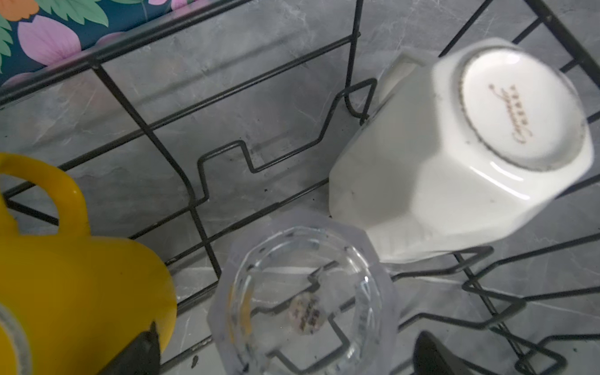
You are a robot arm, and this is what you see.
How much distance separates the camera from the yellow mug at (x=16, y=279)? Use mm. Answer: I'd estimate 89 mm.
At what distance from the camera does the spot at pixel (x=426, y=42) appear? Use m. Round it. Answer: 0.28 m or so.
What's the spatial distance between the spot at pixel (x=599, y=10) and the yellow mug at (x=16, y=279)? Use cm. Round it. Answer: The distance is about 48 cm.
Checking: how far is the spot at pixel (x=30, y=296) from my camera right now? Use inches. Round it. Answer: It's about 3 in away.
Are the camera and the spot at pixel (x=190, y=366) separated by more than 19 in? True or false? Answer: False
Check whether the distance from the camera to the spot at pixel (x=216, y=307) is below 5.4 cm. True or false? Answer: False
